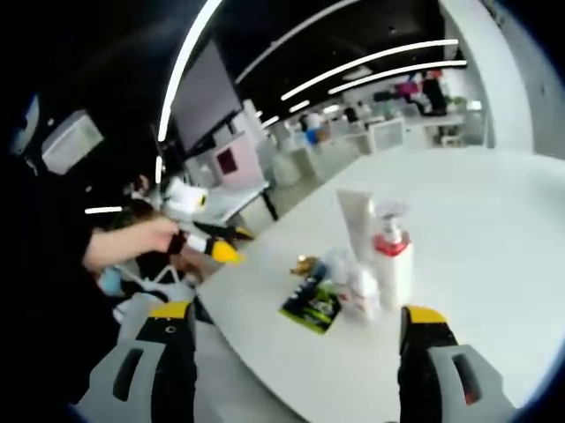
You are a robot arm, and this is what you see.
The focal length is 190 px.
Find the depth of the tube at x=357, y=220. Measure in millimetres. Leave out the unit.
230
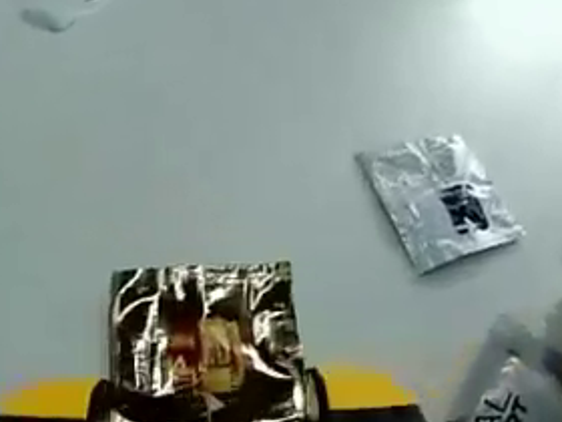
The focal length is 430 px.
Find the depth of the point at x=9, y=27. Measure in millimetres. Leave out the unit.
230
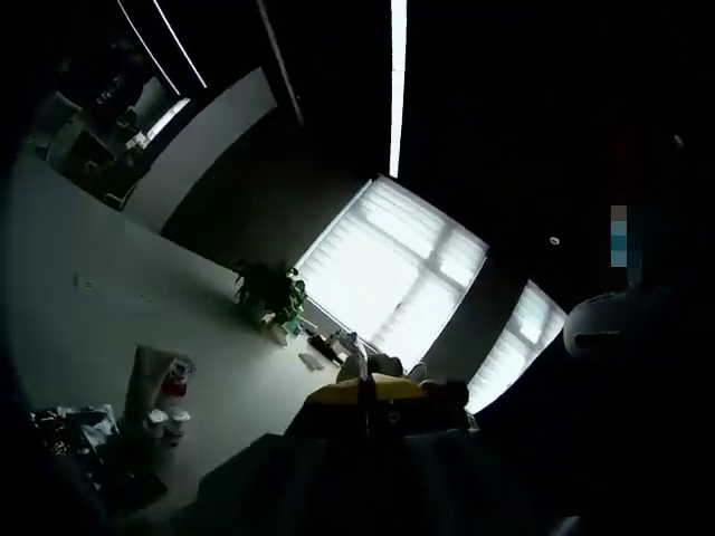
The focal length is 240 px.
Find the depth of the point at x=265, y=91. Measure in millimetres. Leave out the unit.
2268
